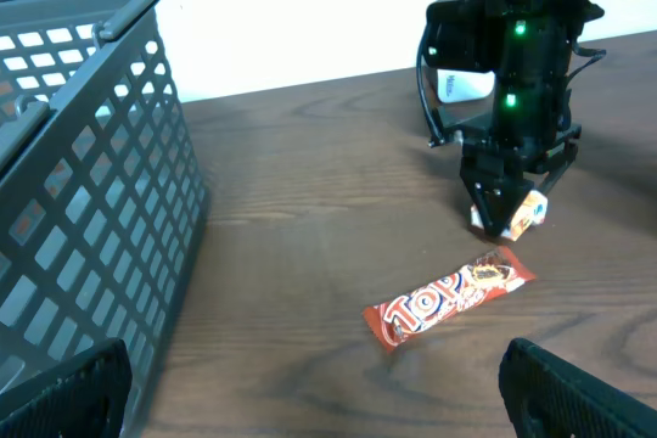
Fingertips to the basket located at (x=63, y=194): how far? Reply in plain English. Roughly 0.213 metres.
